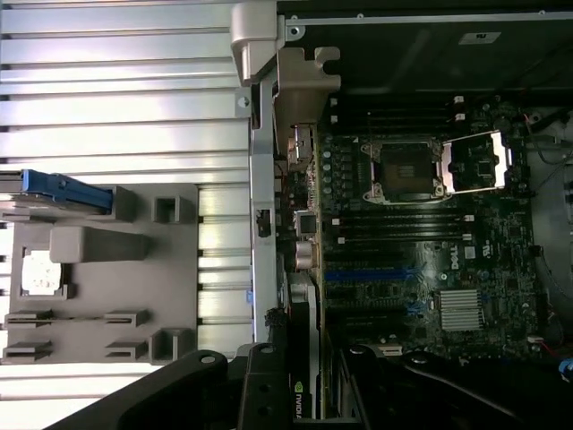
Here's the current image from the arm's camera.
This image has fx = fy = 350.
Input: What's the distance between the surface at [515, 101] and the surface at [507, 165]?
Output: 11.5 cm.
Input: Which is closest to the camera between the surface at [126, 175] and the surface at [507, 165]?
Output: The surface at [507, 165].
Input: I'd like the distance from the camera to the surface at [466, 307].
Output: 38.6 cm.
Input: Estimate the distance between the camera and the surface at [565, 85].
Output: 39.8 cm.
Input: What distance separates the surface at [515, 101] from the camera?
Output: 41.3 cm.
